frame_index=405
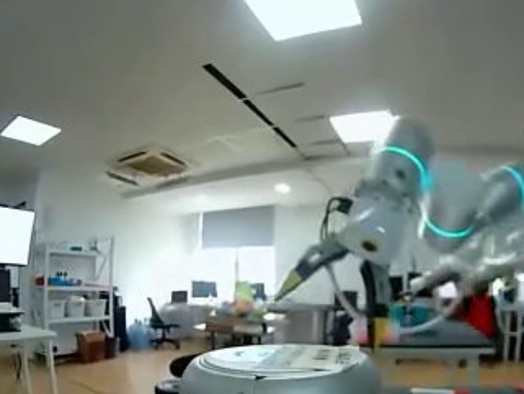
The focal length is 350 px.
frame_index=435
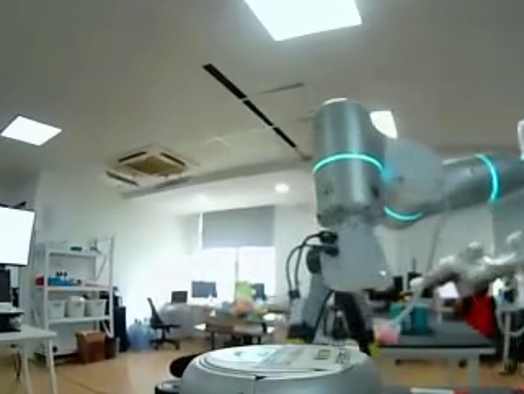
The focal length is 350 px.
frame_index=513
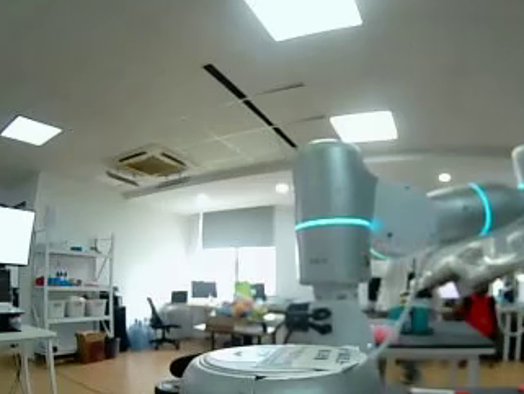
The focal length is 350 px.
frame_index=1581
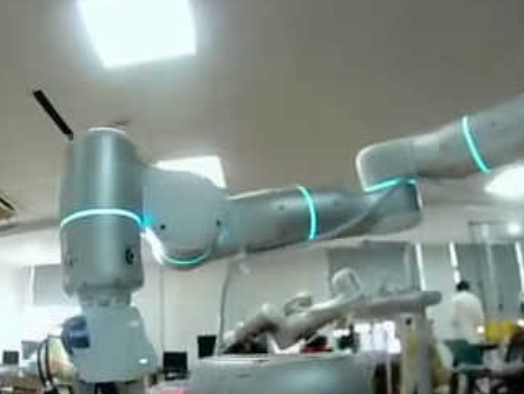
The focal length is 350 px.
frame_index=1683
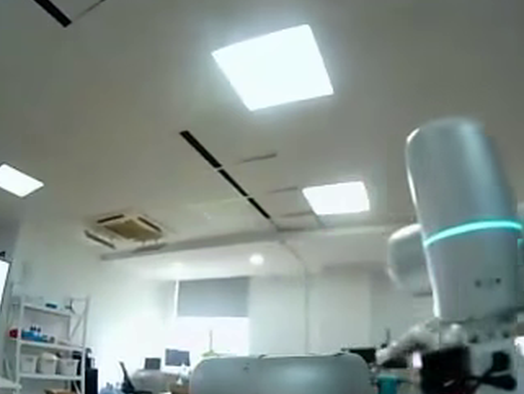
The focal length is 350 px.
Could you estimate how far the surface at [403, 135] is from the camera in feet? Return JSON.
{"answer_ft": 8.4}
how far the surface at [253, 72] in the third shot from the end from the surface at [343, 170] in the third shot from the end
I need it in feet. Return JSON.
{"answer_ft": 7.9}
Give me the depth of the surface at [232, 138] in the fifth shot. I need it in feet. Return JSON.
{"answer_ft": 9.0}
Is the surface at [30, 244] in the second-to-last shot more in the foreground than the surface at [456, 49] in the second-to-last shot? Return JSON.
{"answer": false}
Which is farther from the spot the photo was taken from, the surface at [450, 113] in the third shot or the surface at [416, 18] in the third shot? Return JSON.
{"answer": "surface at [450, 113] in the third shot"}
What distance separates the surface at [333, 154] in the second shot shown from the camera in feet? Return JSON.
{"answer_ft": 1.5}
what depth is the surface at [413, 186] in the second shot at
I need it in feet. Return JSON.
{"answer_ft": 1.5}
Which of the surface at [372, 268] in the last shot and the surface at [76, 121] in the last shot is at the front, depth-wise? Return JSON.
{"answer": "surface at [76, 121] in the last shot"}
